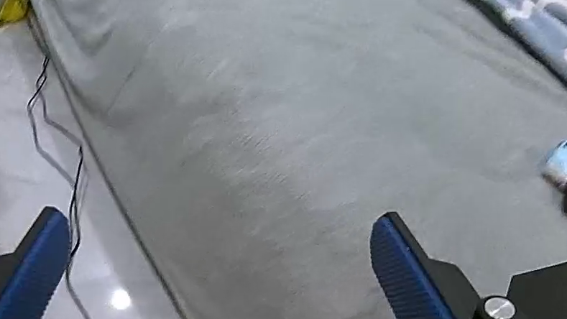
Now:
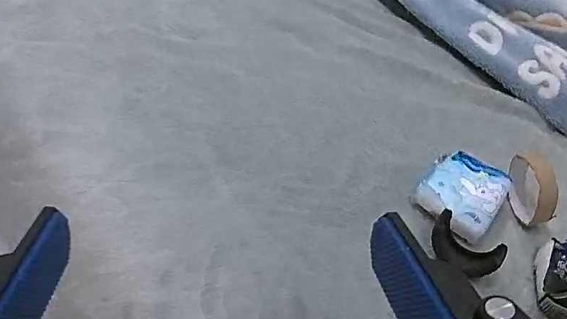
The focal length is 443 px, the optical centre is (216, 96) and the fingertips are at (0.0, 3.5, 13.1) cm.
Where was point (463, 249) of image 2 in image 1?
out of view
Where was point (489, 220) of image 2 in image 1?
out of view
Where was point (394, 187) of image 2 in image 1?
[528, 161]
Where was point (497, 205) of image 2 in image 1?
out of view
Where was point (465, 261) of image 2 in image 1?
out of view
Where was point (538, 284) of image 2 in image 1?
out of view
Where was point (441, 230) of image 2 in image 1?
out of view
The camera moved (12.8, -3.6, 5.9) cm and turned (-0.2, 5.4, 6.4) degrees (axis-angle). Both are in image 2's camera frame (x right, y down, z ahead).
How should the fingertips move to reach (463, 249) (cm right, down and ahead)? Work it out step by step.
Match in image 1: out of view, so can't triangulate
Depth ≈ 22.9 cm
Right of the camera ≈ 15.1 cm
Down from the camera ≈ 9.3 cm
Offset = (right, down, depth) - fingertips = (15.1, 9.3, 22.9) - (0.0, 3.5, 13.1) = (15.1, 5.8, 9.8) cm
Between the fingers? no
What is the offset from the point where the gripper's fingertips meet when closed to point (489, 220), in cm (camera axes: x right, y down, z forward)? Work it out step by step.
Match in image 1: out of view, so can't triangulate
Depth ≈ 23.8 cm
Right of the camera ≈ 17.5 cm
Down from the camera ≈ 7.9 cm
Offset = (right, down, depth) - fingertips = (17.5, 7.9, 23.8) - (0.0, 3.5, 13.1) = (17.5, 4.4, 10.7) cm
Between the fingers? no
